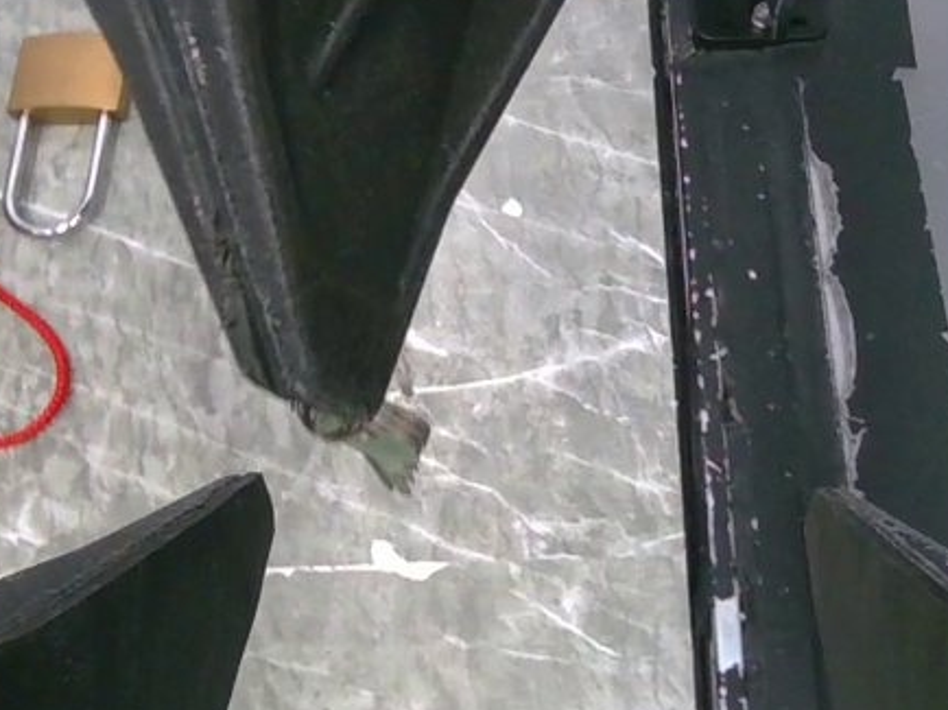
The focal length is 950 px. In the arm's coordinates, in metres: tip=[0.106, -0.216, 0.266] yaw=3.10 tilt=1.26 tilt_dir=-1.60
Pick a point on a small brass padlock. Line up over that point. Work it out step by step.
Small brass padlock: at (66, 77)
Spot straight below the gripper: (586, 665)
Gap right in the picture: about -0.264 m
Gap up in the picture: about 0.281 m
Picture right, in the arm's axes = (cos(yaw), sin(yaw)) = (cos(3.10), sin(3.10)) = (-0.999, 0.042)
Picture up, in the arm's axes = (-sin(yaw), cos(yaw)) = (-0.042, -0.999)
Move = gap right * picture right + gap up * picture up = -0.264 * (-0.999, 0.042) + 0.281 * (-0.042, -0.999) = (0.252, -0.292) m
New position = tip + move = (0.106, -0.216) + (0.252, -0.292) = (0.358, -0.508) m
Distance to move = sqrt(0.252^2 + (-0.292)^2) = 0.386 m
Lined up to begin with (within 0.02 m)? 0.386 >= 0.02, so no
